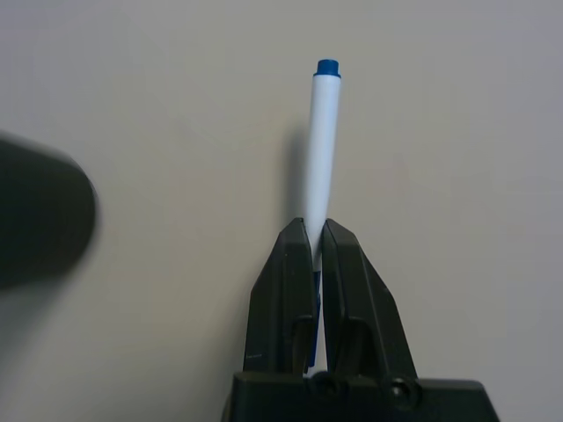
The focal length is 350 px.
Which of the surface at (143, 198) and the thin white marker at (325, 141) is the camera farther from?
The surface at (143, 198) is the more distant one.
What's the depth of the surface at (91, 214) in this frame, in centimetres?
That's 15.3 centimetres.
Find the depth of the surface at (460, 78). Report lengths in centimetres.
About 14.2 centimetres.
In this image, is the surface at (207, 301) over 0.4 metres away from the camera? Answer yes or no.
No.
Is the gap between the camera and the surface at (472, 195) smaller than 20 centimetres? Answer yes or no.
Yes.
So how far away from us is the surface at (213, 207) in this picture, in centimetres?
The camera is 15.1 centimetres from the surface at (213, 207).
